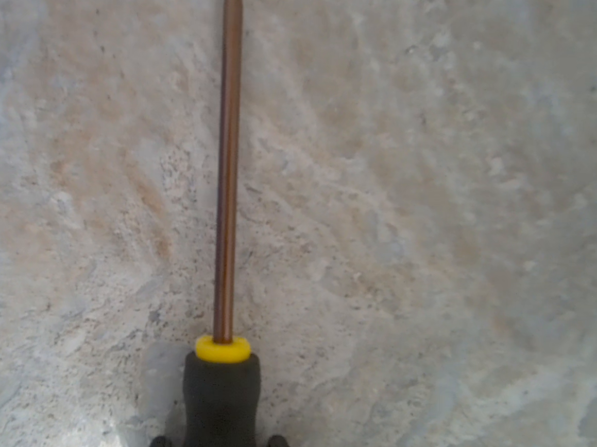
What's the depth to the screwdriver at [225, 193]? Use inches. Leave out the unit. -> 3.5
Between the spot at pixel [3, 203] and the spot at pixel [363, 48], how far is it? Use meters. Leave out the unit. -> 0.101
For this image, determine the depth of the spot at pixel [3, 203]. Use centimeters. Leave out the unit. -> 7.8
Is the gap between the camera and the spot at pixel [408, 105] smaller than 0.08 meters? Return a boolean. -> false
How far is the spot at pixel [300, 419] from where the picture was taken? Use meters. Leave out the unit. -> 0.094
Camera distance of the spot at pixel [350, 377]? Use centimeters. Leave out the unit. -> 9.7
